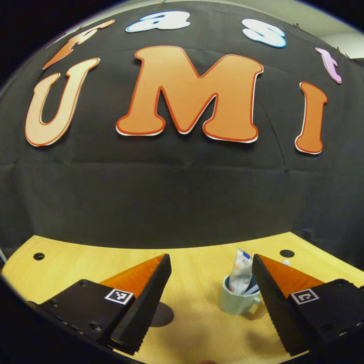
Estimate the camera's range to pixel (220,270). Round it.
39 centimetres.
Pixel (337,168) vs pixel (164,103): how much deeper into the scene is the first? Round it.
11 centimetres.
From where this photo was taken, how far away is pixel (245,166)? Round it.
44 centimetres.
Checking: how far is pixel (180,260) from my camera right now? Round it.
44 centimetres.
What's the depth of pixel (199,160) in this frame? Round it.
42 centimetres.
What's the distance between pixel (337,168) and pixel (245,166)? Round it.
52 centimetres.
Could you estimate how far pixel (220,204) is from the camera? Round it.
46 centimetres.
